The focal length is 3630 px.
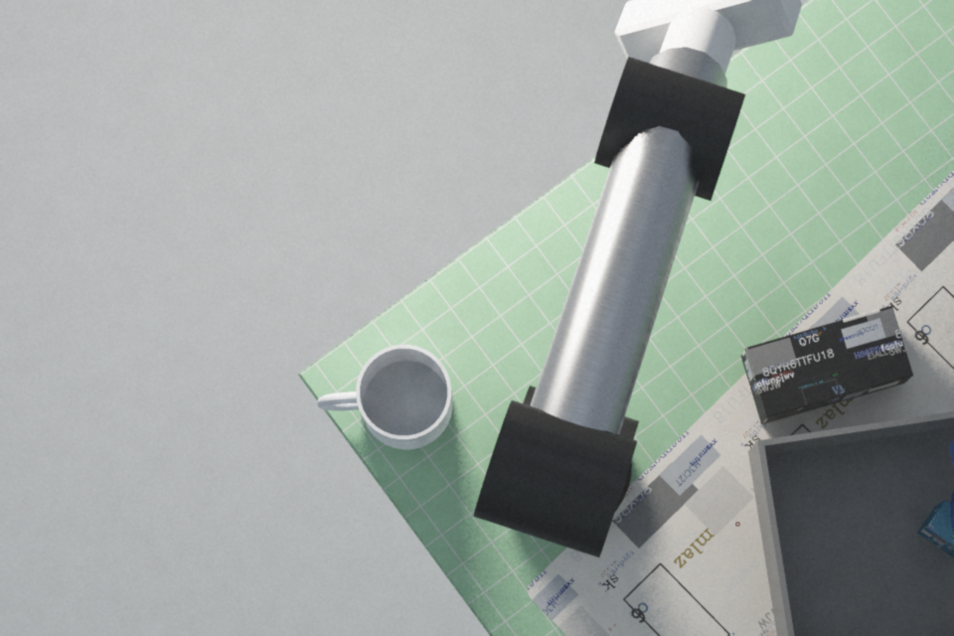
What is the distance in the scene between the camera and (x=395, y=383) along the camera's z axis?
329.3 centimetres

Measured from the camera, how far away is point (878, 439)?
328.5 cm

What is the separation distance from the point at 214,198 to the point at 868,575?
1.250 meters

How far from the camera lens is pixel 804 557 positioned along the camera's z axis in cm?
327.3

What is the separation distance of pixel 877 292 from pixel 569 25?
3.493 ft

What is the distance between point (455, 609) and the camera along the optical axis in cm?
420.5

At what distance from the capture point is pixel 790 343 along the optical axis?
3.225 meters

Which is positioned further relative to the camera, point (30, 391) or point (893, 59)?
point (30, 391)

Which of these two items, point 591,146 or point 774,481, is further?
point 591,146

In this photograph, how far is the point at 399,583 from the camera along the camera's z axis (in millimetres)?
4209

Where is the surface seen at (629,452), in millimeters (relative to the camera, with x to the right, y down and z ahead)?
(113, 99, 2679)

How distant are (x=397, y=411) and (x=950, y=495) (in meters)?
0.506

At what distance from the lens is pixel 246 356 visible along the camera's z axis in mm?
4242

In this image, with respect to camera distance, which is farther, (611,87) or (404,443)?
(611,87)

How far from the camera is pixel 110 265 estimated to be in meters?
4.255

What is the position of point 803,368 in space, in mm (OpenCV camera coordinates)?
(290, 45, 3223)

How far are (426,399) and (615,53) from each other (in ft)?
3.555
